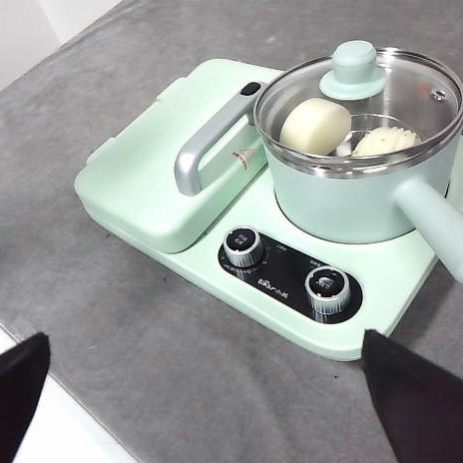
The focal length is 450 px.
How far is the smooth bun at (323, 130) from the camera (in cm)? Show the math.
Physical span ≈ 5.5 cm
Edge pixels: (290, 114), (342, 140)
Span in pixels = √((342 - 290)² + (140 - 114)²) = 58 px
Depth = focal length × physical span / span in pixels = 450 × 5.5 / 58 = 42.7 cm
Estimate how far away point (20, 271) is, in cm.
54.2
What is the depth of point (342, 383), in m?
0.368
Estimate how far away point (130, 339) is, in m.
0.444
